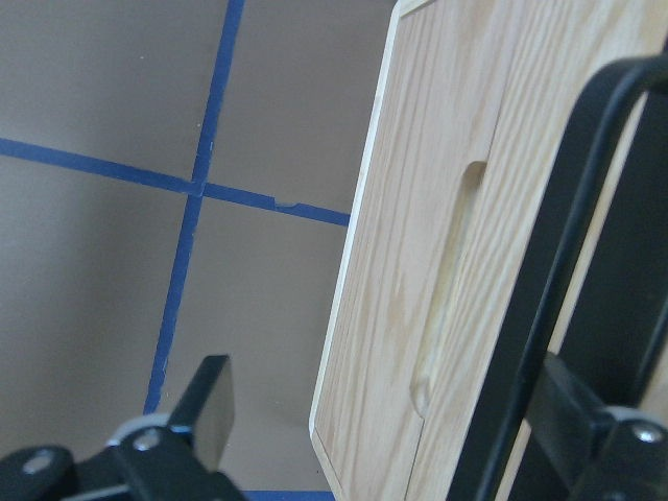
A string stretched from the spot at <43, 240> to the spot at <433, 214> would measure 245 mm.
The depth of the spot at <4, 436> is 330 mm.
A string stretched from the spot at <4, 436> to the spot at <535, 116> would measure 380 mm.
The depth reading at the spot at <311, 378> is 387 mm.
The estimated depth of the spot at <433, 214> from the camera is 246 mm.
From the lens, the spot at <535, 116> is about 181 mm away.
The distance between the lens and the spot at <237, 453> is 382 mm.
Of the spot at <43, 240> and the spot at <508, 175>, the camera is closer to the spot at <508, 175>.
